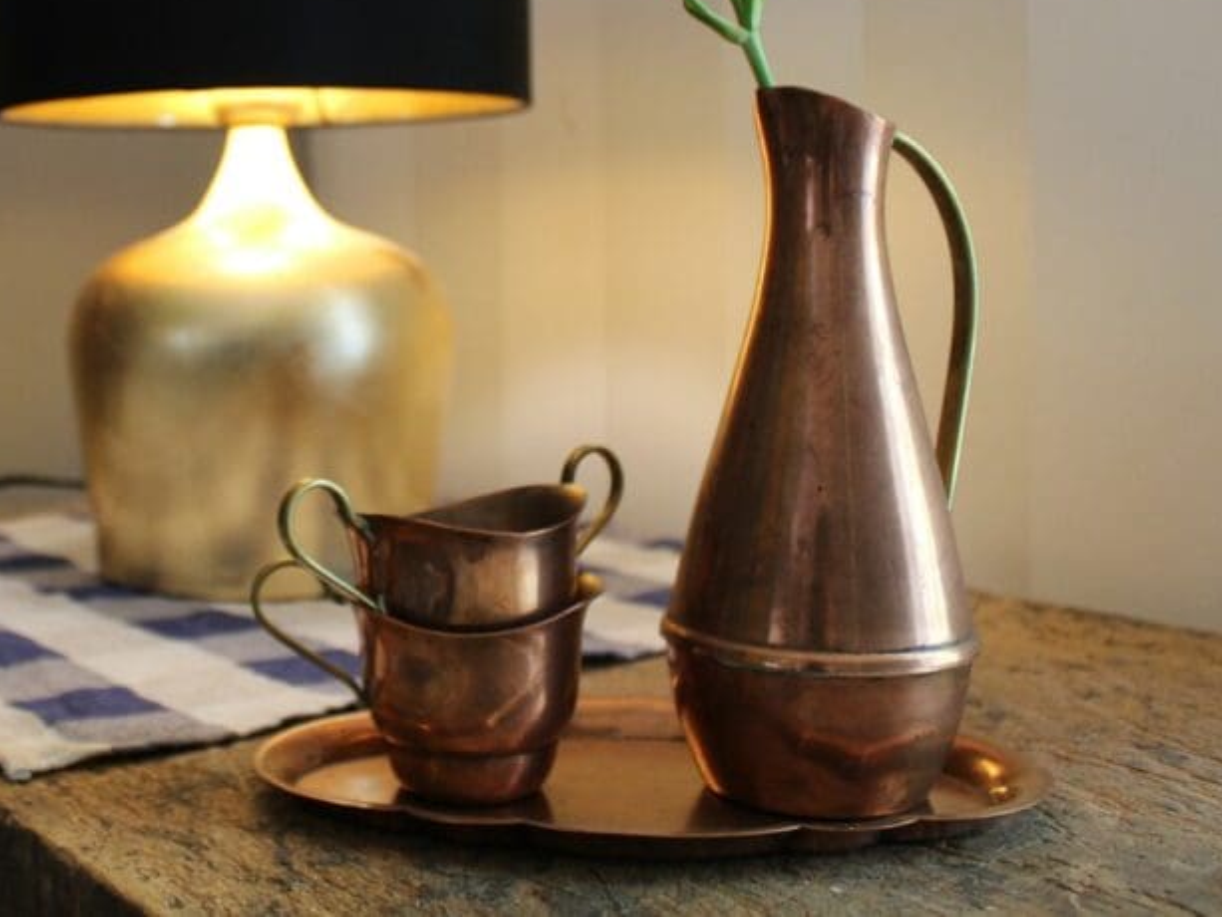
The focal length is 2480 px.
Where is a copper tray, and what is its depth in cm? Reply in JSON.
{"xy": [630, 792], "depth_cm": 90.9}
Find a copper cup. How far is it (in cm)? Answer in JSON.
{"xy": [463, 694], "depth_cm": 87.9}
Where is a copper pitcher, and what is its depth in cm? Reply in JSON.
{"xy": [828, 499], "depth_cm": 84.1}
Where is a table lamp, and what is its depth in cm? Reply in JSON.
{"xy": [244, 42], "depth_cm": 125.3}
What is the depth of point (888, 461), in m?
0.84
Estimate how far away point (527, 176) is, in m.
1.64
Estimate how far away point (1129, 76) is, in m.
1.21
